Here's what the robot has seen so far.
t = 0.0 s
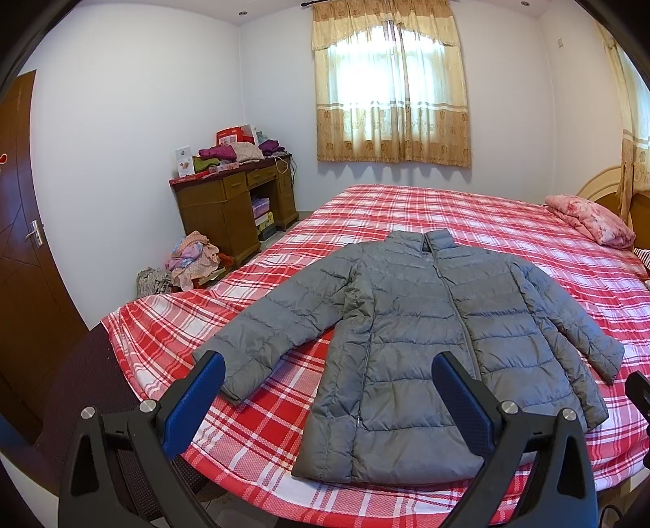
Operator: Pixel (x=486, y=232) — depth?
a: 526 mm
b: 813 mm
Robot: b
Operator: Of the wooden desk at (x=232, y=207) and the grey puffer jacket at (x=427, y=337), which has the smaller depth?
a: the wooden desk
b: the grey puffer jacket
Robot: b
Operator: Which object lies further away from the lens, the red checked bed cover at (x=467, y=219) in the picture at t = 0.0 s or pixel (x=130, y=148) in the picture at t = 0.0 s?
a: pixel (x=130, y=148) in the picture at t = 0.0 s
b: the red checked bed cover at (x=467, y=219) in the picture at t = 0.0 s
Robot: a
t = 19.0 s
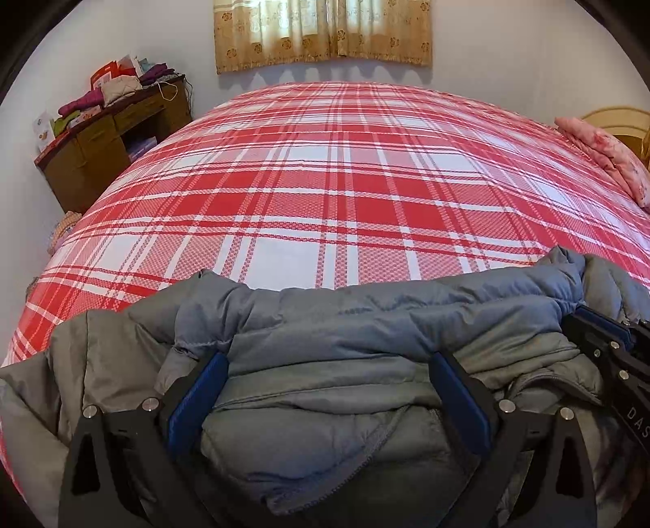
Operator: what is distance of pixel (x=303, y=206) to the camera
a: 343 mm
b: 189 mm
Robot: b
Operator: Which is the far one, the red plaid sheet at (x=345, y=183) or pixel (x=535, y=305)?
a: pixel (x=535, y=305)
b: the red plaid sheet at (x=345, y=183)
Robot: b
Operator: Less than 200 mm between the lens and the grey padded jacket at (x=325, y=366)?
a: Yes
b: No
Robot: a
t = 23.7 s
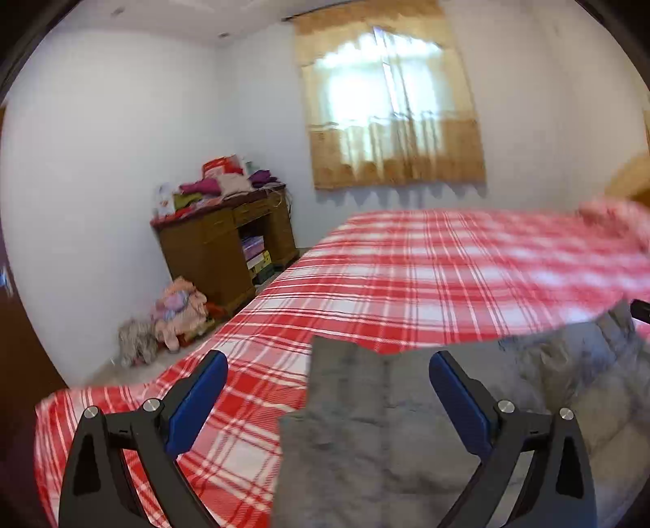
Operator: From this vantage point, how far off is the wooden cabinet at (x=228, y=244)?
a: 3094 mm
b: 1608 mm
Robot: b
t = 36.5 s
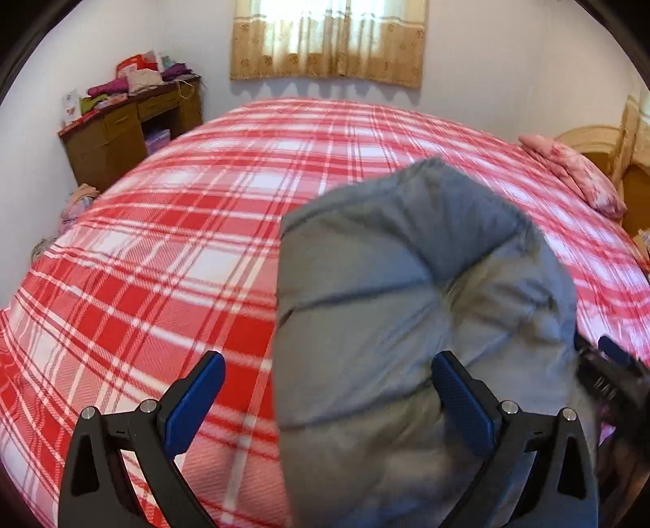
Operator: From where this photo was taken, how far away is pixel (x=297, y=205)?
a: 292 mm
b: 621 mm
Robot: a
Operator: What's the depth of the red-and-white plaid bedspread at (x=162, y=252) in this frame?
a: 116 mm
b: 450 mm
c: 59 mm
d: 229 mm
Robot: d
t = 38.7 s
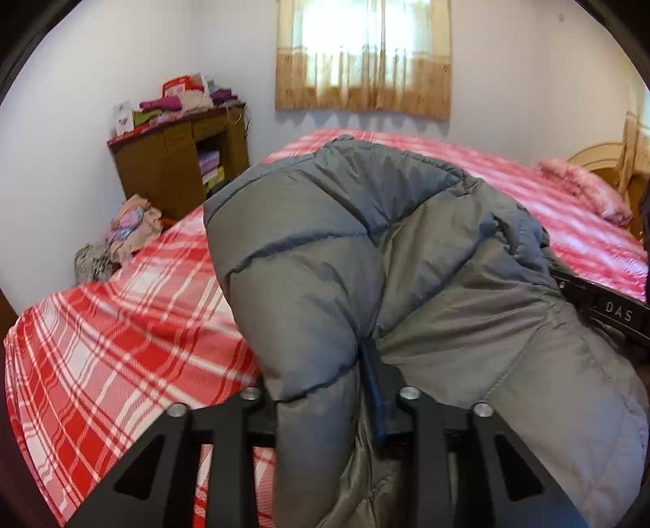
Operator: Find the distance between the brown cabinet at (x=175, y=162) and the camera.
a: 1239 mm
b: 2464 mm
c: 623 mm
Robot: a
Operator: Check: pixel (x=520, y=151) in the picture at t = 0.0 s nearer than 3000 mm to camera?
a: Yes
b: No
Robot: a
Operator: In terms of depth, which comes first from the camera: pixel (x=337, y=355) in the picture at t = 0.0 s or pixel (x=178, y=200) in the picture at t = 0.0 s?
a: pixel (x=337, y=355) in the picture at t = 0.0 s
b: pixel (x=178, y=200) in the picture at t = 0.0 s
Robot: a
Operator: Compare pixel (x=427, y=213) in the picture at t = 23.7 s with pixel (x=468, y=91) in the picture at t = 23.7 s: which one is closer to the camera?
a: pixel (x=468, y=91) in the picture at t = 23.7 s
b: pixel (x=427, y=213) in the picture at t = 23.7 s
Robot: b
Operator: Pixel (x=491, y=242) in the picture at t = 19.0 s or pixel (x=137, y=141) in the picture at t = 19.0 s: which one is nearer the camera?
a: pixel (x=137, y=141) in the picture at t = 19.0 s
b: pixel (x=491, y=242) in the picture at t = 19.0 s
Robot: b
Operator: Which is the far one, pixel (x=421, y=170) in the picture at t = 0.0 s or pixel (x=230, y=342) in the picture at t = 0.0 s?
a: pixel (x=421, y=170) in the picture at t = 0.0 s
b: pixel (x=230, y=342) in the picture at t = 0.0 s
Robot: a
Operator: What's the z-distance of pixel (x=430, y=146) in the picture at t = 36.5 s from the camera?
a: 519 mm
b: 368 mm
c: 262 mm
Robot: a
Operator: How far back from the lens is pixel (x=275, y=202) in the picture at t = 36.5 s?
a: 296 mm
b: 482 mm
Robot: a
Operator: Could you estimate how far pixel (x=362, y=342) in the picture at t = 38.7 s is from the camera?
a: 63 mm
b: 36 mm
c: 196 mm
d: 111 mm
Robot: d
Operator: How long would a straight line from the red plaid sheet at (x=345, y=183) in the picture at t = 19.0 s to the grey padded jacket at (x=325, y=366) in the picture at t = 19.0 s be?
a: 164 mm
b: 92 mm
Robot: a
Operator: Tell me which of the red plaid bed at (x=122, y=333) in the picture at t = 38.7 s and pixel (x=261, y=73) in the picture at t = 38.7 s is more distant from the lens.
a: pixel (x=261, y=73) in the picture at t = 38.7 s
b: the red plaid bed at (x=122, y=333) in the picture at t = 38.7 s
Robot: a
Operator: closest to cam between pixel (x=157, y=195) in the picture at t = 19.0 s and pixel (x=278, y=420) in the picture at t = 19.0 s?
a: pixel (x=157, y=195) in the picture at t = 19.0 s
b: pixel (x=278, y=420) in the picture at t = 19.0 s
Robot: b
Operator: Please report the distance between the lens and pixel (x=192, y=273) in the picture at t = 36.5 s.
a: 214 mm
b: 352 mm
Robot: a
